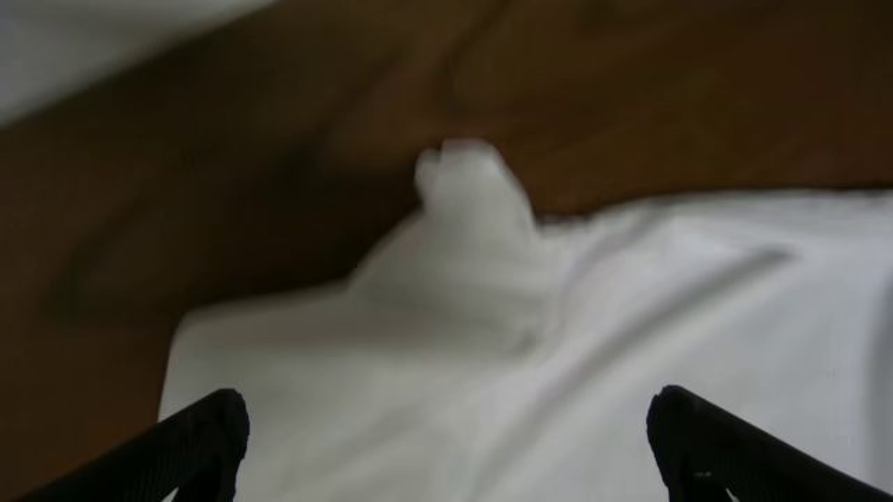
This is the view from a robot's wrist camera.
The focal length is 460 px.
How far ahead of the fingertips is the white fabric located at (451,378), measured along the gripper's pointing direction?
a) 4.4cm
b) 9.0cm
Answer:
b
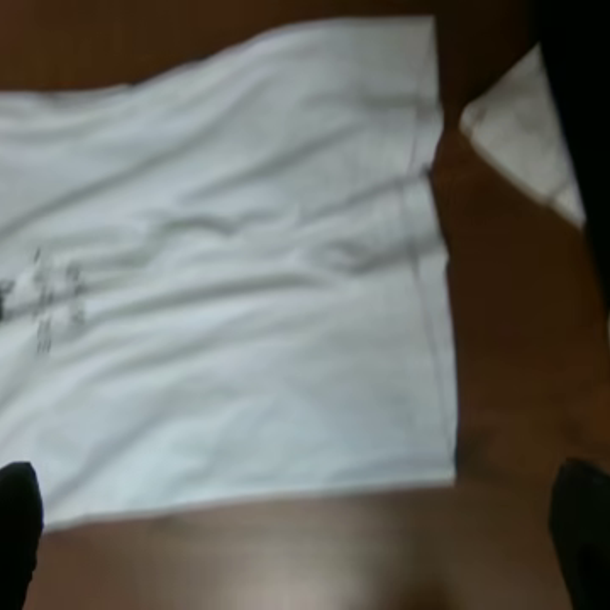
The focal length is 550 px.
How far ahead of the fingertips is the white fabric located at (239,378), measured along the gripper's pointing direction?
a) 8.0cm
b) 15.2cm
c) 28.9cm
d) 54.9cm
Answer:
c
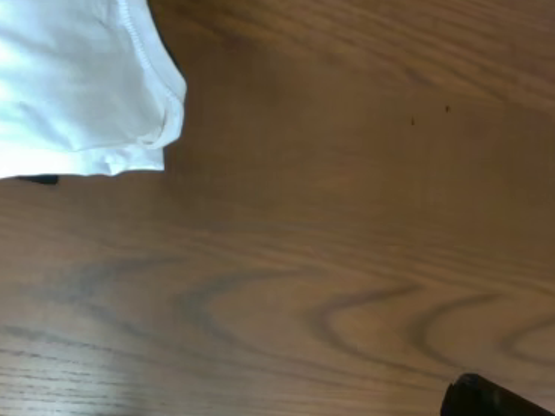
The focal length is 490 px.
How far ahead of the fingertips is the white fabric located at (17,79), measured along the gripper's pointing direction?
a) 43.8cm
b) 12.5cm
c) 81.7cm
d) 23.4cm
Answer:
d
